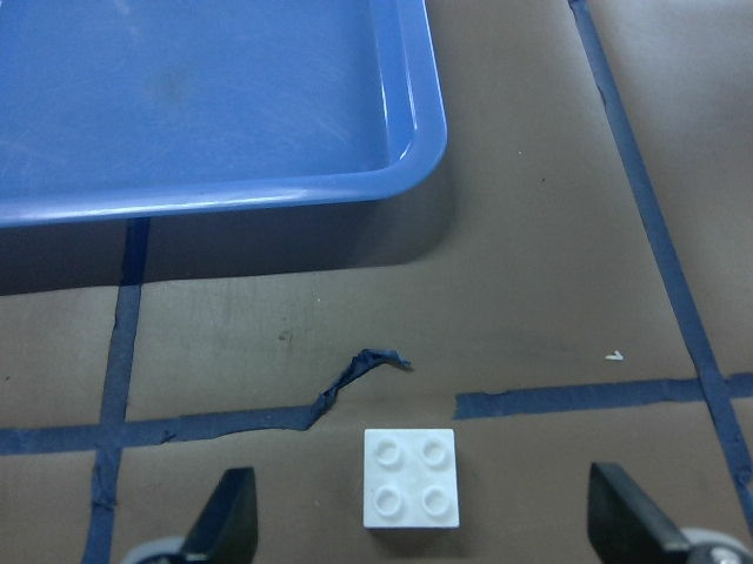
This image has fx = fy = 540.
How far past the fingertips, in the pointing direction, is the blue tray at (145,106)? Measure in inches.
It's 5.4 inches.
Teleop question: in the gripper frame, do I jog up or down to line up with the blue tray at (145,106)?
The gripper should go up.
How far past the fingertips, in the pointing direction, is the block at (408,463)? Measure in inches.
It's 0.9 inches.
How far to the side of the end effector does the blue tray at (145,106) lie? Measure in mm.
Around 134 millimeters to the left.
